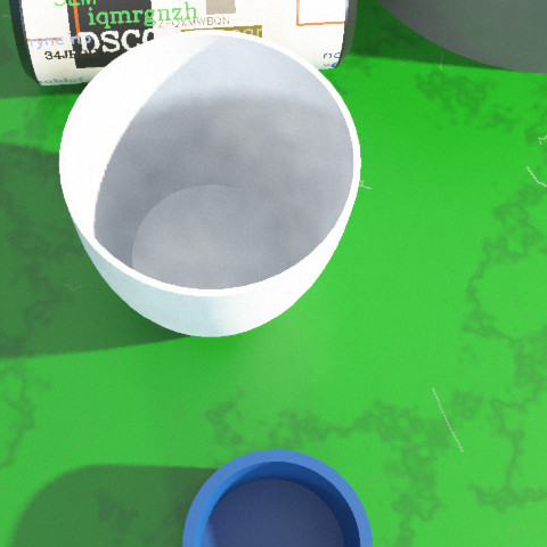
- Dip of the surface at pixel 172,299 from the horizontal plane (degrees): 90
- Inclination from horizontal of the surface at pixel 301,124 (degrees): 84
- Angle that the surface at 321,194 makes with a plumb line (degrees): 11
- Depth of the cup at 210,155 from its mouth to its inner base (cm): 7.5
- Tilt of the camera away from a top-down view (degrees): 22
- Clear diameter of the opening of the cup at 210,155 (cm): 8.4
